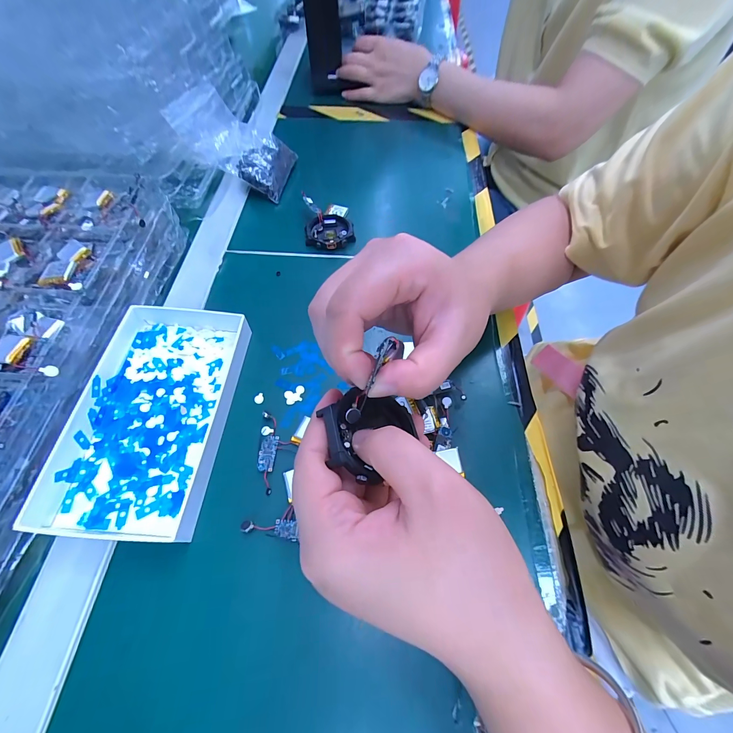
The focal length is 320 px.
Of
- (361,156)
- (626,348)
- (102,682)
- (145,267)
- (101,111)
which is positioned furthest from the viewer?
(361,156)

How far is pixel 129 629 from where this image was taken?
0.651 ft

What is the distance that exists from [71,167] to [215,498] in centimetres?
38.3

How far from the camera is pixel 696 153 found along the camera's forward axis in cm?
19.8

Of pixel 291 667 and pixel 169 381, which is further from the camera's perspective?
pixel 169 381

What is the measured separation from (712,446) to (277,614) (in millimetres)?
282

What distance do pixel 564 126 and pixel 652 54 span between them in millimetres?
93

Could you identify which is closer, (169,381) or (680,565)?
(680,565)

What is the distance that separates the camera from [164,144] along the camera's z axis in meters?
0.342

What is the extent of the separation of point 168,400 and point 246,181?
0.273m

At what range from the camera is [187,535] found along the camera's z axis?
8.60 inches

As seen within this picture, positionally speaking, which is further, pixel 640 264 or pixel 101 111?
pixel 101 111

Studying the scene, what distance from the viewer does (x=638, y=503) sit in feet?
0.727

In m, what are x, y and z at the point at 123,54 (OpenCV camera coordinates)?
(-0.253, -0.324, 0.338)

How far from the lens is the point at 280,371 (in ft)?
0.927

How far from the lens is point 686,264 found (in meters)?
0.219

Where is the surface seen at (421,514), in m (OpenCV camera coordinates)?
(0.019, 0.052, 0.114)

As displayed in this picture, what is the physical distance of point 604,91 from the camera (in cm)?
38.9

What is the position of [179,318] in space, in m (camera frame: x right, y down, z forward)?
(-0.172, -0.044, 0.297)

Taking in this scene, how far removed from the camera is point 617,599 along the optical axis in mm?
304

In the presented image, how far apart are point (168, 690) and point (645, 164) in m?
0.446

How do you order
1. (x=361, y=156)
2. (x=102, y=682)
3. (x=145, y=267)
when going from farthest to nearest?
(x=361, y=156), (x=145, y=267), (x=102, y=682)

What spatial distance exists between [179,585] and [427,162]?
1.950 feet
